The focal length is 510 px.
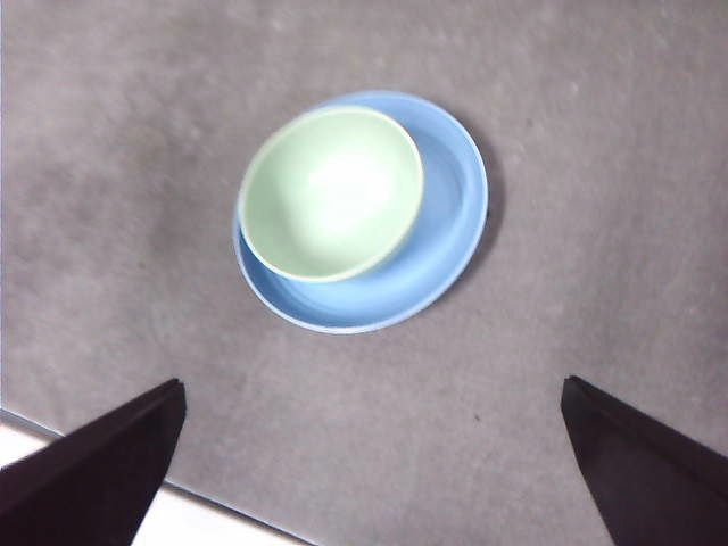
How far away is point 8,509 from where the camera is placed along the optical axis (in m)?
0.072

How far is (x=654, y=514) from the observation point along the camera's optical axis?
0.089 metres

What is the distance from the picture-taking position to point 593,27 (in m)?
0.405

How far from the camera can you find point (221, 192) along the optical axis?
454mm

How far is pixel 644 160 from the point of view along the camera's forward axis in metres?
0.361

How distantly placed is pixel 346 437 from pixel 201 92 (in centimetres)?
35.3

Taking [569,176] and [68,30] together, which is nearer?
[569,176]

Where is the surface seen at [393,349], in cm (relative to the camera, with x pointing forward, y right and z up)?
(36.8, 1.4, -5.6)

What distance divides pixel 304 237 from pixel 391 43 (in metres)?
0.195

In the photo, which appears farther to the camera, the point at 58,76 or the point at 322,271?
the point at 58,76

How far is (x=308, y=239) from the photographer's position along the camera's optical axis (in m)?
0.404

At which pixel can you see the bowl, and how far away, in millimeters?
[330,193], 417 millimeters

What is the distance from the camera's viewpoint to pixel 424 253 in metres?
0.380

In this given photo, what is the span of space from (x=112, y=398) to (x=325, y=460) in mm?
191

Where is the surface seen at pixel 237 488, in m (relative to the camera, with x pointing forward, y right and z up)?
(0.366, -0.097, -0.155)

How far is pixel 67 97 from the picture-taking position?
550 millimetres

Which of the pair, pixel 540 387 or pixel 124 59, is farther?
pixel 124 59

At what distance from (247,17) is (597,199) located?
380 mm
